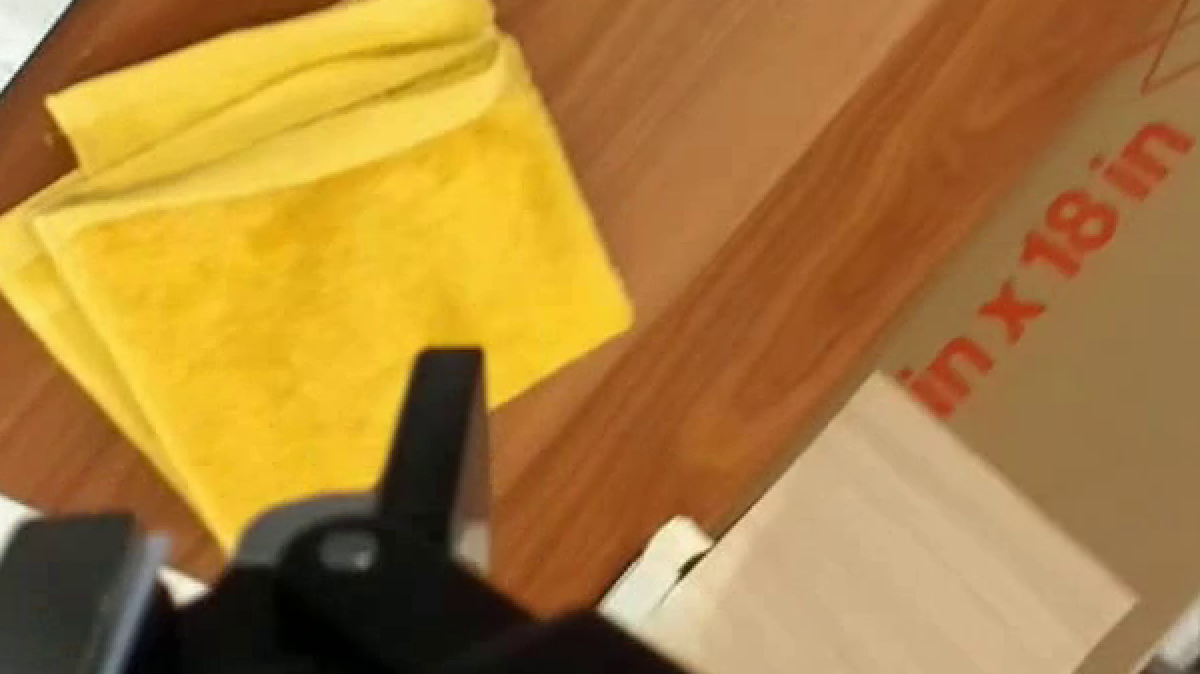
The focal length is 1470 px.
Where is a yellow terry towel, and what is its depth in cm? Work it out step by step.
Position in the image: (311, 219)
Edge pixels: (58, 359), (554, 140)
Apparent size = √((554 - 58)² + (359 - 140)²) = 542 px
Physical size ≈ 17.5 cm
Depth = focal length · physical size / apparent size = 1470 · 17.5 / 542 = 47.5 cm
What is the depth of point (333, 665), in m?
0.11
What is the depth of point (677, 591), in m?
0.62
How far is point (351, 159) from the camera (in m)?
0.45
